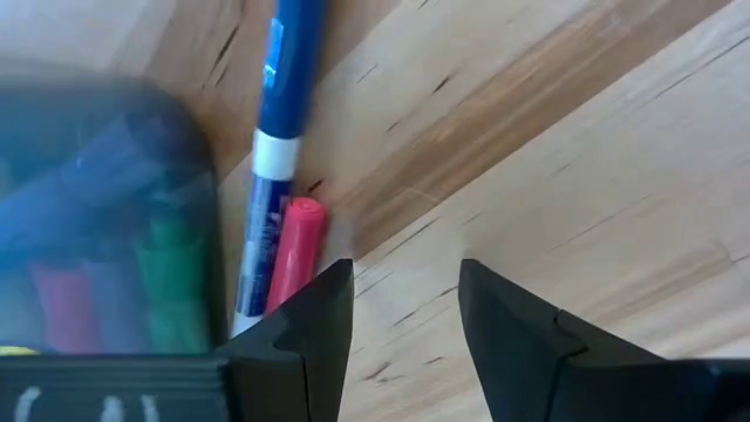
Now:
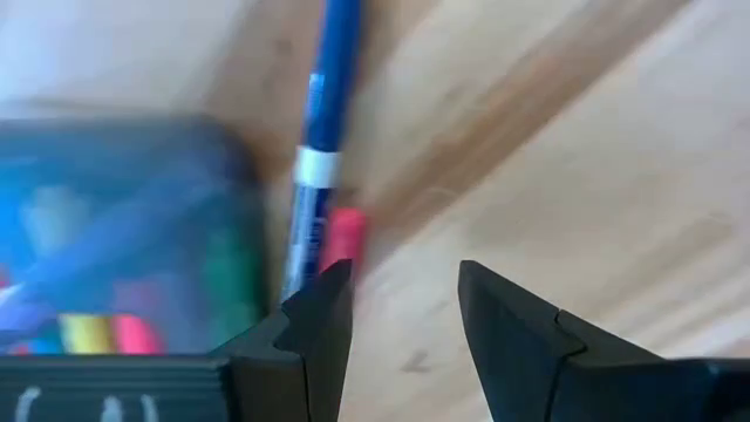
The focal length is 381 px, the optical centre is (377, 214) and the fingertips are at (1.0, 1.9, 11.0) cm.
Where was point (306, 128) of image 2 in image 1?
[262, 111]
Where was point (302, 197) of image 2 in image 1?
[256, 188]
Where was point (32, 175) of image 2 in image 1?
out of view
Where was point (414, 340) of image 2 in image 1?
[378, 349]
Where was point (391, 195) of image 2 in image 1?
[360, 193]
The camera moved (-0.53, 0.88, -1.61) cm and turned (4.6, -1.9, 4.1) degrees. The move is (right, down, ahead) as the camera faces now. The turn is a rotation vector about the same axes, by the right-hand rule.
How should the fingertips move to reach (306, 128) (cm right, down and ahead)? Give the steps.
Same point in image 1: (262, 111)
Lens distortion: small
Without the rotation = (262, 111) rotated by (-4.6, 1.9, -4.1) degrees = (272, 152)
Shift in x = 272 - 306 = -34 px
Pixels from centre = 272 - 377 = -105 px
Depth = (focal length × move right - pixels from centre × move ahead) / shift = (381 × (-0.53) - (-105) × (-1.61)) / (-34) = (-201.93 - 169.05) / (-34) = -370.98 / (-34) = 10.9 cm
Right of the camera = (x - centre x) × depth / focal length = (306 - 377) × 10.9 / 381 = -2.0 cm
Down from the camera = (y - centre y) × depth / focal length = (128 - 214) × 10.9 / 381 = -2.5 cm
From the fingertips = (right, down, depth) - fingertips = (-2.0, -2.5, 10.9) - (1.0, 1.9, 11.0) = (-3.0, -4.4, -0.1) cm
Between the fingers? no
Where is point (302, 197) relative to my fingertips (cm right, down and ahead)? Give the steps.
Same point in image 1: (256, 188)
Lens distortion: small
Without the rotation = (256, 188) rotated by (-4.6, 1.9, -4.1) degrees = (269, 227)
Shift in x = 269 - 302 = -33 px
Pixels from centre = 269 - 377 = -108 px
Depth = (focal length × move right - pixels from centre × move ahead) / shift = (381 × (-0.53) - (-108) × (-1.61)) / (-33) = (-201.93 - 173.88) / (-33) = -375.81 / (-33) = 11.4 cm
Right of the camera = (x - centre x) × depth / focal length = (302 - 377) × 11.4 / 381 = -2.2 cm
Down from the camera = (y - centre y) × depth / focal length = (197 - 214) × 11.4 / 381 = -0.5 cm
From the fingertips = (right, down, depth) - fingertips = (-2.2, -0.5, 11.4) - (1.0, 1.9, 11.0) = (-3.2, -2.4, 0.4) cm
Between the fingers? no
